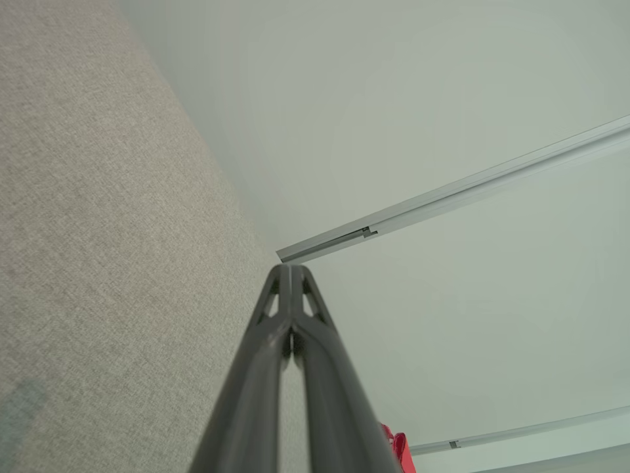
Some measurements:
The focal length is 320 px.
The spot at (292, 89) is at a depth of 64 cm.
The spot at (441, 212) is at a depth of 77 cm.
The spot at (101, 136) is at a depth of 23 cm.
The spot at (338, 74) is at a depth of 63 cm.
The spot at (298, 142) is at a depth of 69 cm.
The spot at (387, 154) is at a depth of 70 cm.
